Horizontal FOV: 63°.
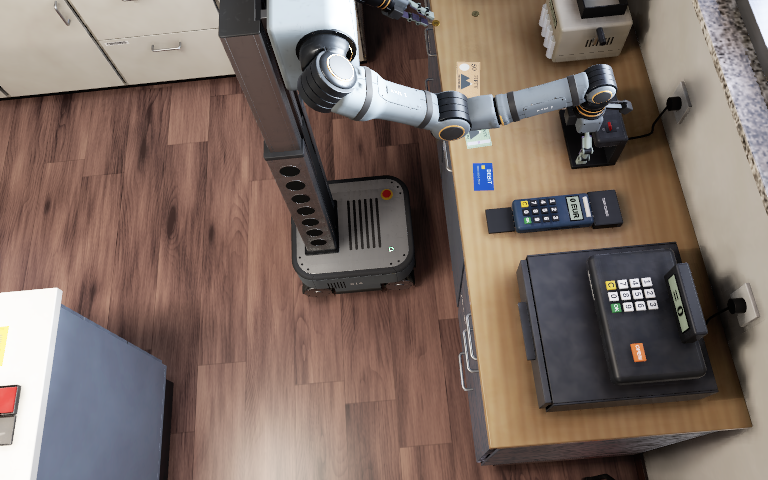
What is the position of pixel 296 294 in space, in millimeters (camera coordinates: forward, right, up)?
(2565, -357, -223)

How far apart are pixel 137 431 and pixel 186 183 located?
3.745 ft

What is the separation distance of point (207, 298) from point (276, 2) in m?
1.591

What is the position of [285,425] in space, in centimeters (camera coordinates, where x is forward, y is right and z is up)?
(236.1, -37.0, -69.7)

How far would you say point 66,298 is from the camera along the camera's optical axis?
8.615ft

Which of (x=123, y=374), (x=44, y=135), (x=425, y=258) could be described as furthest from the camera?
(x=44, y=135)

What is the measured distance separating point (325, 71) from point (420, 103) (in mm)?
233

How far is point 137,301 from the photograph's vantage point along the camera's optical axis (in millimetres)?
2599

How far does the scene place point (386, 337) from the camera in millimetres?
2469

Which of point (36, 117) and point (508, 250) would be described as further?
point (36, 117)

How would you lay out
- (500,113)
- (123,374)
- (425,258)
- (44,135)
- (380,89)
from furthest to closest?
(44,135), (425,258), (123,374), (500,113), (380,89)

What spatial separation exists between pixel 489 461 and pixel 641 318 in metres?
0.843

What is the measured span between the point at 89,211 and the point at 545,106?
2.192 metres

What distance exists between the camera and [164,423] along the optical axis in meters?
2.328

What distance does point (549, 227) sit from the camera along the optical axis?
1623mm

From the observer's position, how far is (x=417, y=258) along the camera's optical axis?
8.507 ft

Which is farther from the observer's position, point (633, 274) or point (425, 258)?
point (425, 258)

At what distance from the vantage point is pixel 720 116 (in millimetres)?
1450

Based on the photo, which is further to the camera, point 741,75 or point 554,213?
point 554,213

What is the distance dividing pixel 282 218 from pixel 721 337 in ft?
5.774

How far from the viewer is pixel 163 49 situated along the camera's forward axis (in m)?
2.680

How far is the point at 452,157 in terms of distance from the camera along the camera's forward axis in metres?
1.762

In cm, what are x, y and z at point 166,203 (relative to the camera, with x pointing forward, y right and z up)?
(277.5, -96.1, 16.1)
